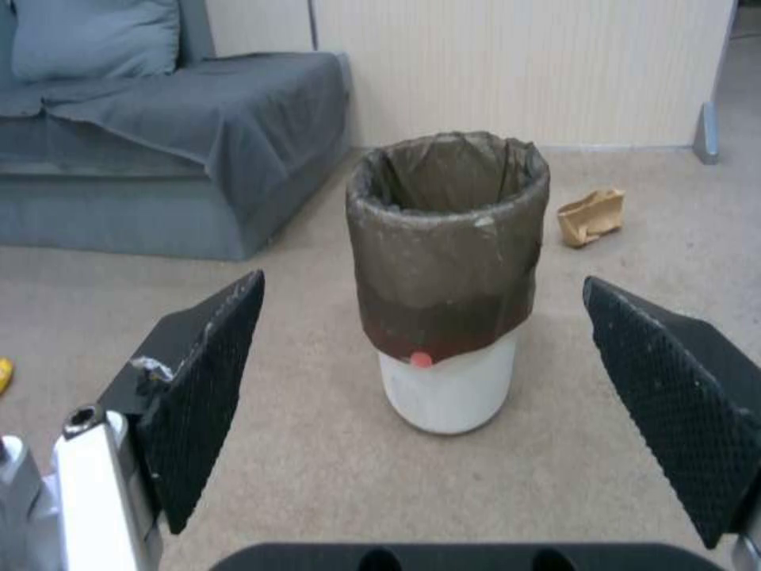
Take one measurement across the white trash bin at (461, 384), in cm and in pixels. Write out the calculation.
Real span ≈ 16.9 cm
Edge pixels: (387, 397), (510, 376)
Apparent span = √((510 − 387)² + (397 − 376)²) = 125 px
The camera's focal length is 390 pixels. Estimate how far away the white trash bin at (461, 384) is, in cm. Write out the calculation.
Distance = focal length × real span ÷ apparent span = 390 × 16.9 ÷ 125 = 52.7 cm
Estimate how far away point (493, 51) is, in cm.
133.8
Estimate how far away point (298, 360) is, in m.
0.682
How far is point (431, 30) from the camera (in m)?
1.360
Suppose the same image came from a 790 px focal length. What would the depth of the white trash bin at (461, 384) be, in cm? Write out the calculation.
Distance = focal length × real span ÷ apparent span = 790 × 16.9 ÷ 125 = 106.8 cm
